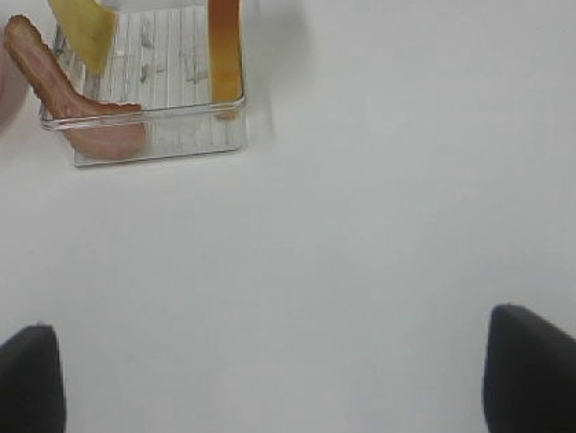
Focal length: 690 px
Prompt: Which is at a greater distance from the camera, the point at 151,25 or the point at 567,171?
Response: The point at 151,25

